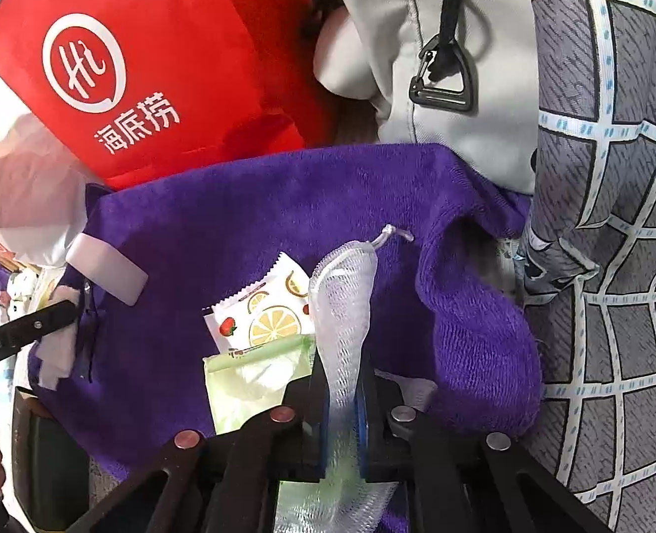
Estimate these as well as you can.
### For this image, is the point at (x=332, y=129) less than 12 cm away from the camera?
no

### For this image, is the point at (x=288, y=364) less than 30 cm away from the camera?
yes

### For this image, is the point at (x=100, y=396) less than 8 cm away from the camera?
no

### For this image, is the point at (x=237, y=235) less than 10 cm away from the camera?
no

